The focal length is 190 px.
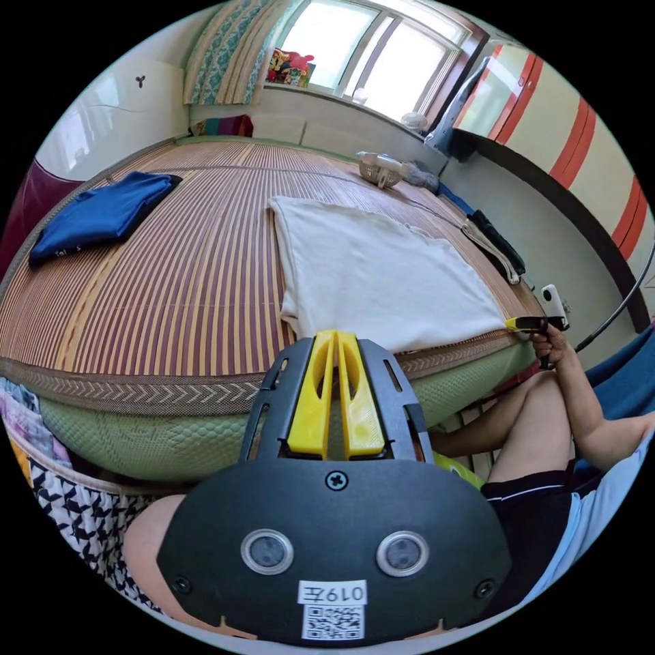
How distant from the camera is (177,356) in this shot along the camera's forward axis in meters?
0.258

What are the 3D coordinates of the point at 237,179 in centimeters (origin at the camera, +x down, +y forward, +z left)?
(-73.6, 68.2, 45.5)

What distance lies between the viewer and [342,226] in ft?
1.920

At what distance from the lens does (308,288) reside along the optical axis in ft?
1.299

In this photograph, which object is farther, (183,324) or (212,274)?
(212,274)

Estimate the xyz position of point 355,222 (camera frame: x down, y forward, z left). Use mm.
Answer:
(-404, 632, -85)

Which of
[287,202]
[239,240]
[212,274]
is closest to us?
[212,274]

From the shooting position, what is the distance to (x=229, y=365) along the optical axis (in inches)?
11.41

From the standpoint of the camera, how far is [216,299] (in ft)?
1.108

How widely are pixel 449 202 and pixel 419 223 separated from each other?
2329 mm

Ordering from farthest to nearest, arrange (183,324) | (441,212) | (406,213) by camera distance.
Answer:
(441,212)
(406,213)
(183,324)

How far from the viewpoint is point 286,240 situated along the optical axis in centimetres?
44.3

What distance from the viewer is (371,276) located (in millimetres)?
513

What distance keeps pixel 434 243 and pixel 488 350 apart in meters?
0.586

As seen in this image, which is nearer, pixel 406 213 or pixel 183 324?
pixel 183 324

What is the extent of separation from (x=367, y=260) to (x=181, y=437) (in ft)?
1.966

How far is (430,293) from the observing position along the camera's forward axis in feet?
1.936

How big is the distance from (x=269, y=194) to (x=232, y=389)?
0.752 m

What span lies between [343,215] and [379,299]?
383 millimetres

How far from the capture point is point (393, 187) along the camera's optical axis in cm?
157.6

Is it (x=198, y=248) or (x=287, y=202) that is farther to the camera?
(x=287, y=202)

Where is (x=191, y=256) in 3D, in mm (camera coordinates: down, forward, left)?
(-183, 366, 337)

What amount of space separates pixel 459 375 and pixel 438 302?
248 mm
